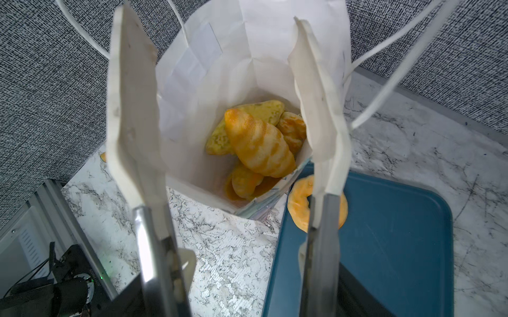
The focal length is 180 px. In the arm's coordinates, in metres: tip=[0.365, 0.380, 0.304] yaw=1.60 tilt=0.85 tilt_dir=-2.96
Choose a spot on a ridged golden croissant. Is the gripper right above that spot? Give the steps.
Ridged golden croissant: at (258, 143)
Going straight down, the gripper lands at: (269, 233)
Offset right in the picture ≈ -0.002 m
Offset up in the picture ≈ 0.109 m
Picture right, in the arm's axes = (cos(yaw), sin(yaw)) = (cos(1.60), sin(1.60)) = (-0.029, 1.000)
Picture up, in the arm's axes = (-sin(yaw), cos(yaw)) = (-1.000, -0.029)
Move = offset right × picture right + offset up × picture up = -0.002 × (-0.029, 1.000) + 0.109 × (-1.000, -0.029) = (-0.109, -0.005) m
Target = tip + move = (0.365, 0.380) + (-0.109, -0.005) = (0.256, 0.375) m
Length of the move = √((-0.109)² + (-0.005)²) = 0.109 m
Lined up (within 0.02 m)? 0.109 ≥ 0.02, so no
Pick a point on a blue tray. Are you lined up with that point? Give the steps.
Blue tray: at (395, 238)
Going straight down, the gripper lands at: (269, 233)
Offset right in the picture ≈ 0.219 m
Offset up in the picture ≈ -0.008 m
Picture right, in the arm's axes = (cos(yaw), sin(yaw)) = (cos(1.60), sin(1.60)) = (-0.029, 1.000)
Picture up, in the arm's axes = (-sin(yaw), cos(yaw)) = (-1.000, -0.029)
Move = offset right × picture right + offset up × picture up = 0.219 × (-0.029, 1.000) + (-0.008) × (-1.000, -0.029) = (0.002, 0.219) m
Target = tip + move = (0.365, 0.380) + (0.002, 0.219) = (0.367, 0.599) m
Length of the move = √(0.002² + 0.219²) = 0.219 m
Lined up (within 0.02 m)? 0.219 ≥ 0.02, so no
